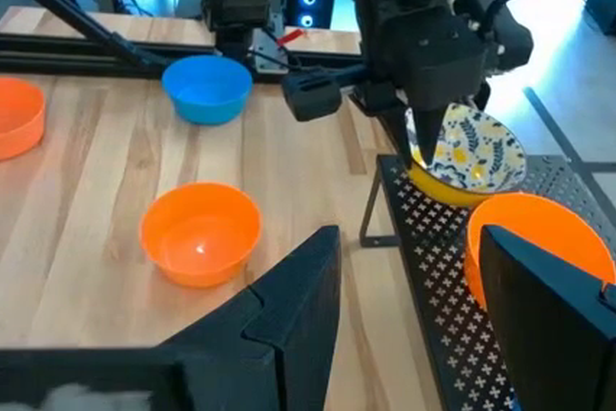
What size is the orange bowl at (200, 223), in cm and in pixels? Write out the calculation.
Real span ≈ 11.6 cm
Edge pixels: (140, 235), (259, 235)
Span in the image = 259 - 140 = 119 px
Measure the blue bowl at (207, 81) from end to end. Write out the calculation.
Real span ≈ 11.3 cm
Edge pixels: (165, 89), (249, 89)
Span in the image = 249 - 165 = 84 px
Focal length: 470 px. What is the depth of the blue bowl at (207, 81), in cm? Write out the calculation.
Distance from the camera = focal length × real span / span in the image = 470 × 11.3 / 84 = 63.2 cm
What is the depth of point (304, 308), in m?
0.069
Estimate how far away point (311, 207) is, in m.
0.588
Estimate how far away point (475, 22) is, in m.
0.321
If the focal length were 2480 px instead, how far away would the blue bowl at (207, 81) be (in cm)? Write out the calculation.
Distance from the camera = focal length × real span / span in the image = 2480 × 11.3 / 84 = 333.6 cm
